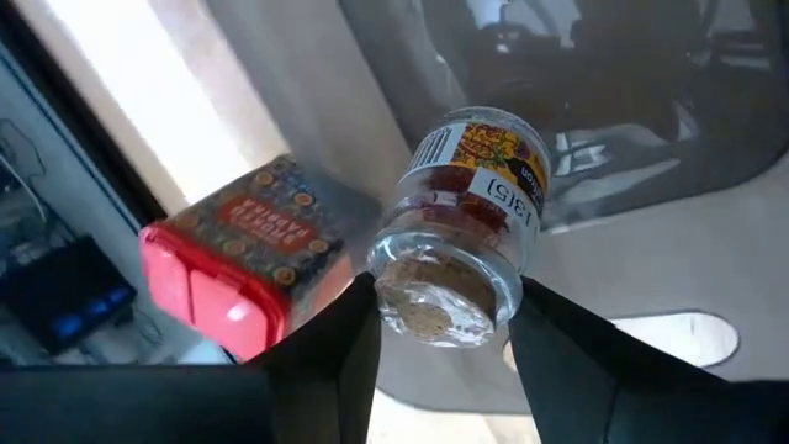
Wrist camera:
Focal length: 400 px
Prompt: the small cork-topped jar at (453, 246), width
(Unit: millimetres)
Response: 36 mm

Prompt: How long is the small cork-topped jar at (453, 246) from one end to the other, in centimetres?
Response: 7 cm

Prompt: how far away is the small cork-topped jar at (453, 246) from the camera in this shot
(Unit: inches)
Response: 3 in

